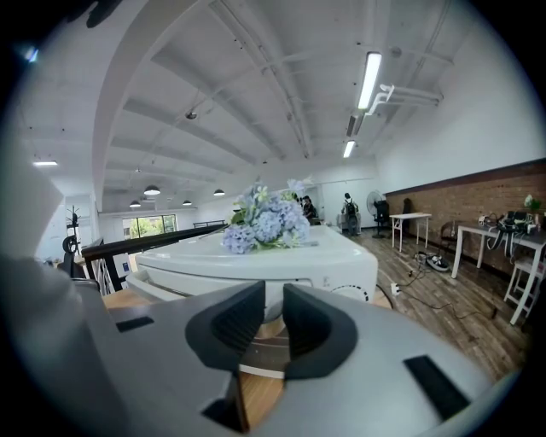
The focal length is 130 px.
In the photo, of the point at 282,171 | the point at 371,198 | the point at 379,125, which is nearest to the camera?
the point at 379,125

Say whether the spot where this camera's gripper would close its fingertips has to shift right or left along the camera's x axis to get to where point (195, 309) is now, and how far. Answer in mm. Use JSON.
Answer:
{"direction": "left", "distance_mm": 39}

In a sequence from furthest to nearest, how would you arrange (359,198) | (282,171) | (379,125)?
(282,171) → (359,198) → (379,125)

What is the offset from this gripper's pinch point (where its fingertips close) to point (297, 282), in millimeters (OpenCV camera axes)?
(30, 10, 16)

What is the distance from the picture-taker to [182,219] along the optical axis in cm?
545.0

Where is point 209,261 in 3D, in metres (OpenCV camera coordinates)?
(-0.083, 0.053, 0.149)

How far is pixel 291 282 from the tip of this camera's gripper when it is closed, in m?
0.032

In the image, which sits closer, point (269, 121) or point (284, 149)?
point (269, 121)

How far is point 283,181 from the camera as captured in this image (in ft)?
18.791

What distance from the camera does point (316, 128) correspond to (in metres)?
3.457

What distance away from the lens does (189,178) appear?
509.0cm

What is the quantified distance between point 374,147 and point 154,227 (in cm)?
992.3

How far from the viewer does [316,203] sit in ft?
18.038

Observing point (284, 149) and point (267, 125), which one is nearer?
point (267, 125)

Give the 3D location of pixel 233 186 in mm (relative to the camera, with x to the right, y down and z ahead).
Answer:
(-2012, -1635, 6021)

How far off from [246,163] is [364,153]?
17.497ft

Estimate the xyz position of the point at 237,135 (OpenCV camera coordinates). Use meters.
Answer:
(-1.203, -2.770, 3.675)

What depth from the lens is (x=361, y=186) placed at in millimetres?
4767

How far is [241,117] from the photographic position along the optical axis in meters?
2.800

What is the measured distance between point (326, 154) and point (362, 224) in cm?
343.2

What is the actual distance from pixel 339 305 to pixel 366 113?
3.261 m

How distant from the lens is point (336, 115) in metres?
2.752

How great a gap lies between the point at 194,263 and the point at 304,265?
0.140 meters

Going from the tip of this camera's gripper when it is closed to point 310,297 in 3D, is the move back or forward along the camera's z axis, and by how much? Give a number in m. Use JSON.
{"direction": "back", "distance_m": 0.025}

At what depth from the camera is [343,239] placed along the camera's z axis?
0.537ft

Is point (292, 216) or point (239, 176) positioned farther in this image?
point (239, 176)

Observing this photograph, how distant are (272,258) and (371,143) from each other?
5666 millimetres
